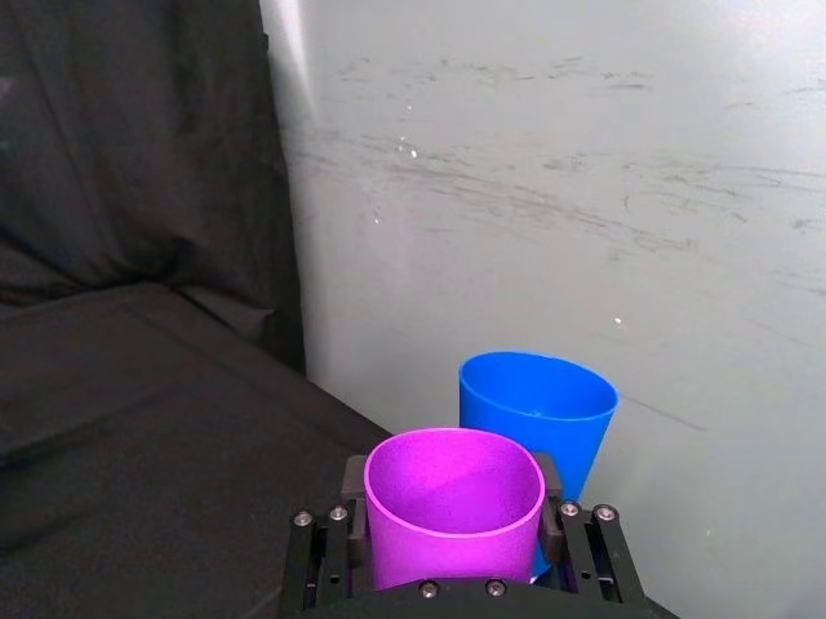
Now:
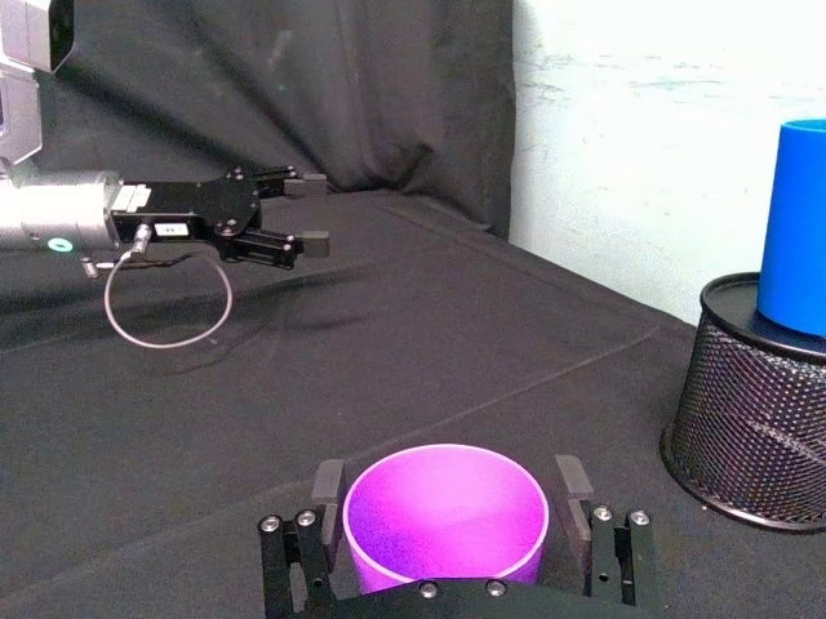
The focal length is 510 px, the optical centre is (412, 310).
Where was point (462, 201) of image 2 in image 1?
[238, 289]
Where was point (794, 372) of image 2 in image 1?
out of view
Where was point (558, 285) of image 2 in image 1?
[316, 423]
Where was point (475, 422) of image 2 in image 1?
out of view
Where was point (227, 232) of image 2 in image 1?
out of view
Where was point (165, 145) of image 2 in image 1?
out of view
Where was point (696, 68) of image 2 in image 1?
[446, 161]
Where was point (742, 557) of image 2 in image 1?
out of view
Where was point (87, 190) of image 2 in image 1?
out of view
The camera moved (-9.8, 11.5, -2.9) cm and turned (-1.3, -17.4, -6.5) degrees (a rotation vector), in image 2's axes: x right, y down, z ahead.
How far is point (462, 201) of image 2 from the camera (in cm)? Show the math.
Same point in image 1: (238, 289)
Lens distortion: small
Without the rotation = (238, 289) rotated by (1.3, 17.4, 6.5) degrees = (403, 269)
Parallax in y = 269 - 201 = 68 px
Pixels from centre = 269 - 310 = -41 px
Depth = (focal length * move down - pixels from centre * move ahead) / parallax = (510 * 11.5 - (-41) * (-2.9)) / 68 = (5865 - 118.9) / 68 = 5746.1 / 68 = 84.5 cm
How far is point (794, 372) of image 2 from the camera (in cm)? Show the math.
Same point in image 1: out of view, so can't triangulate
Estimated depth: about 20.6 cm
